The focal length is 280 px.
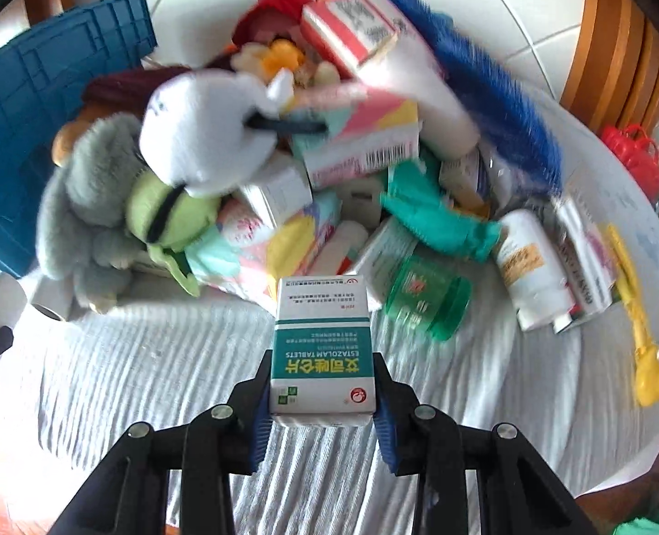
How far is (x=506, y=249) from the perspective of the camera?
156 mm

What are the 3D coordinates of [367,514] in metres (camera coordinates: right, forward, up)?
(0.018, 0.087, -0.108)

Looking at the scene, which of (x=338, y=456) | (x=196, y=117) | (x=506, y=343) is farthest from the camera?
(x=506, y=343)

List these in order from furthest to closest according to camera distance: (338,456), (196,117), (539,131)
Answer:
(539,131), (338,456), (196,117)

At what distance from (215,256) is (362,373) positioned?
9.6cm

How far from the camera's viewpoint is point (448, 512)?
3.7 centimetres

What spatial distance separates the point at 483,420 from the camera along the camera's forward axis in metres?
0.108

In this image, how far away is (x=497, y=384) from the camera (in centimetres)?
11.7

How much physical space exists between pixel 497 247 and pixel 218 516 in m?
0.194

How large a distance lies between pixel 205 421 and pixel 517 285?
0.174m

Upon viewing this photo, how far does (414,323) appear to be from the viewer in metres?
0.137

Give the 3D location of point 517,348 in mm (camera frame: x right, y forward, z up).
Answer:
(105, 126, -43)

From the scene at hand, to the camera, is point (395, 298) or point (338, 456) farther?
point (395, 298)

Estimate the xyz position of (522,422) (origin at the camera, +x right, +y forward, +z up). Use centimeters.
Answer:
(10.2, 10.4, -7.8)

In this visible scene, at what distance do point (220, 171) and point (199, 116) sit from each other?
0.026m

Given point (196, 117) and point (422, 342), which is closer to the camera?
point (196, 117)

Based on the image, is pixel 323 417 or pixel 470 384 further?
pixel 470 384

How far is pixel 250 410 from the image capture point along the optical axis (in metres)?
0.072

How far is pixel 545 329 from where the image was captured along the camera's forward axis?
0.430ft

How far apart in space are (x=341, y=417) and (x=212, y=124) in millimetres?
112

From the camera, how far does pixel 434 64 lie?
0.152m

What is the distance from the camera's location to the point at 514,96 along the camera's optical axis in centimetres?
15.3
